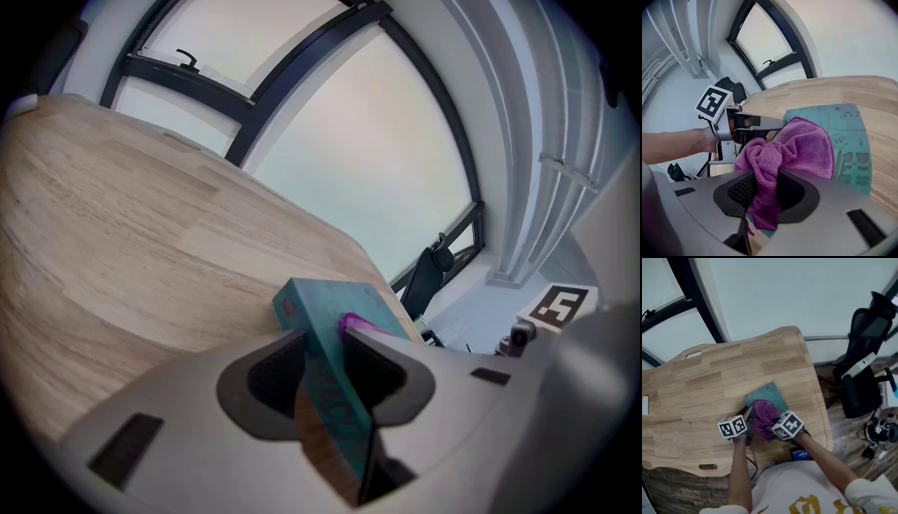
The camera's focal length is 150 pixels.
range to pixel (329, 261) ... 11.5 inches
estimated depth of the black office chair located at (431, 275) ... 31.0 inches
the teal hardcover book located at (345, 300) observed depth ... 5.9 inches
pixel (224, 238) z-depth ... 5.9 inches
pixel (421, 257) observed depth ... 28.0 inches
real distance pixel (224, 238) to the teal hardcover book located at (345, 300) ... 5.8 inches
